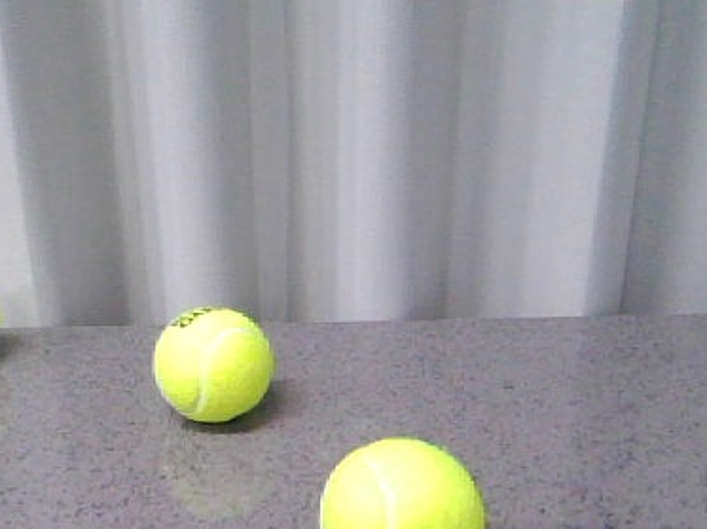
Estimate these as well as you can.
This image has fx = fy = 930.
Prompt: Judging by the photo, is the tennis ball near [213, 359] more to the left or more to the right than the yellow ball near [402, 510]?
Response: left

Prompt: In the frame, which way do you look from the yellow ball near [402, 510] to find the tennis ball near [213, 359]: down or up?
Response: up

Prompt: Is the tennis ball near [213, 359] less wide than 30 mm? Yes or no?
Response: no

